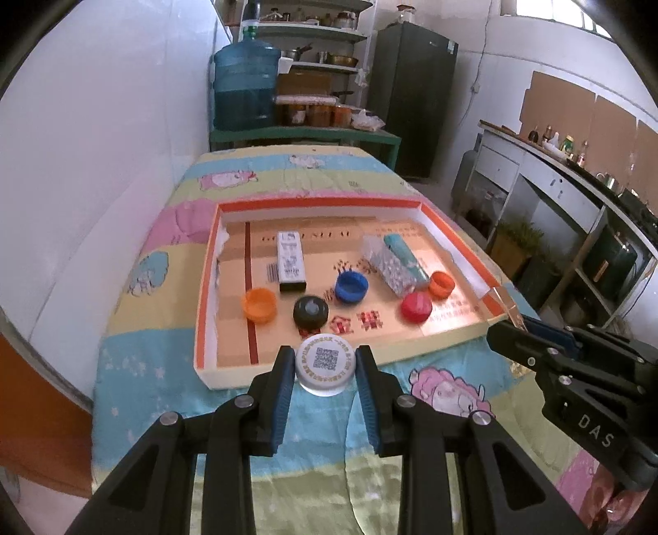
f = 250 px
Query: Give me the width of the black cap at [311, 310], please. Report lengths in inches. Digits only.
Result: 1.1
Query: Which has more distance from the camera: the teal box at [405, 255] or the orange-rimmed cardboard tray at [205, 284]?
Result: teal box
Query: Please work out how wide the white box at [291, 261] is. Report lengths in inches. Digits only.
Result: 1.0
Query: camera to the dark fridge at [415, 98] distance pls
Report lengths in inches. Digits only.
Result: 60.0
